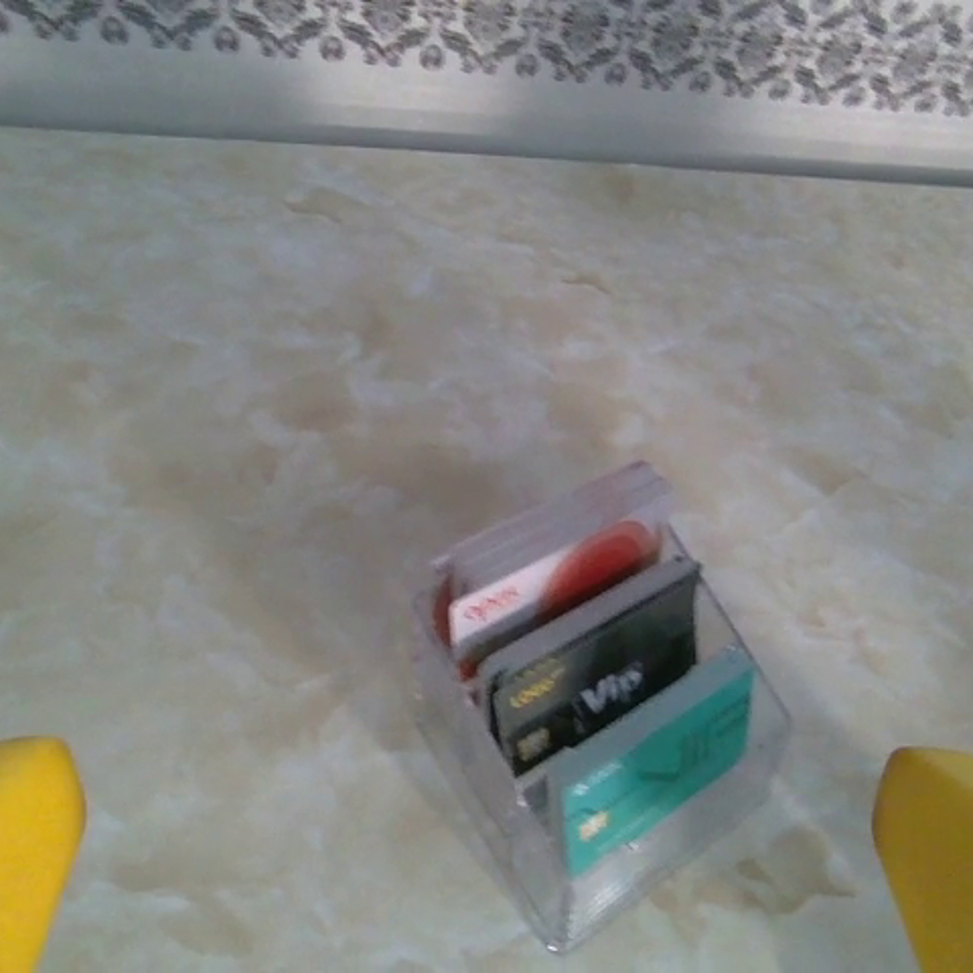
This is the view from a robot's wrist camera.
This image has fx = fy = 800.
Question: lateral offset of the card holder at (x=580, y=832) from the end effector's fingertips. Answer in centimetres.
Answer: right: 3.4 cm

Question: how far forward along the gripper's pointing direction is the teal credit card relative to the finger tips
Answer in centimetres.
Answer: 12.1 cm

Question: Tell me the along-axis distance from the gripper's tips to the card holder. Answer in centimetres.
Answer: 11.4 cm

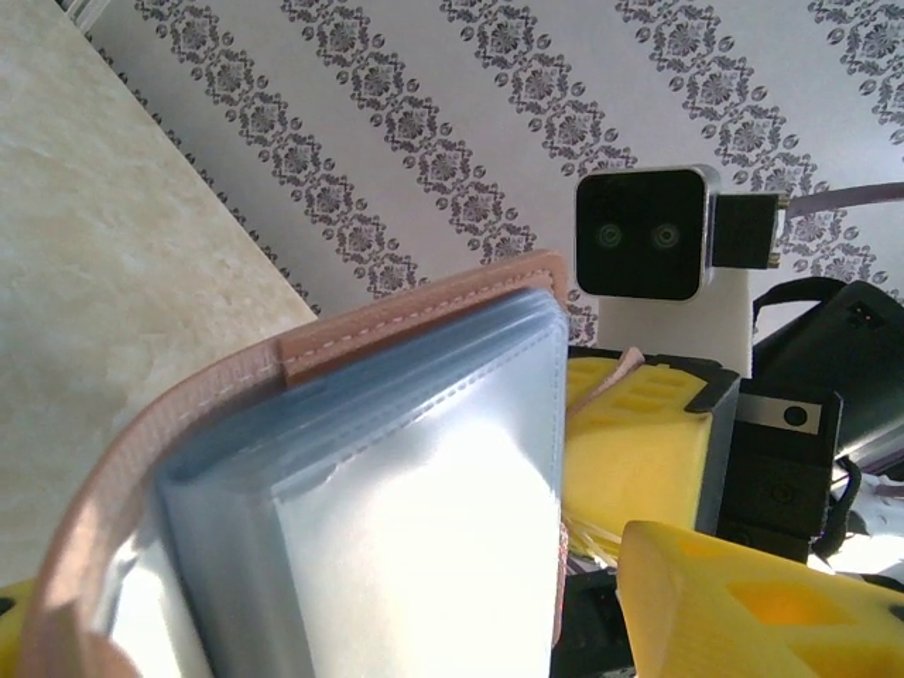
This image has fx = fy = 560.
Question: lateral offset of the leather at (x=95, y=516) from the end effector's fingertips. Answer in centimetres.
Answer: left: 3.4 cm

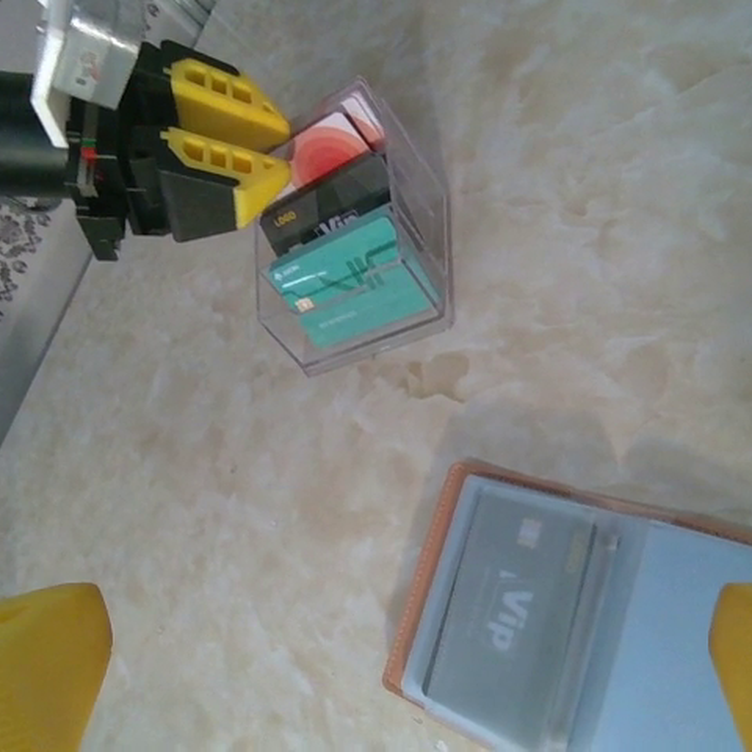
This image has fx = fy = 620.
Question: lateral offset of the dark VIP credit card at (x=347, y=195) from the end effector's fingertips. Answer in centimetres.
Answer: left: 3.2 cm

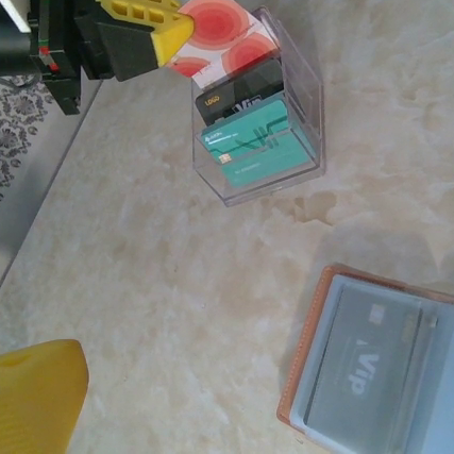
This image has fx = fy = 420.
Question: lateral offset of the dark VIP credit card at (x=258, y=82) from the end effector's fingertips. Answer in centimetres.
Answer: left: 2.5 cm

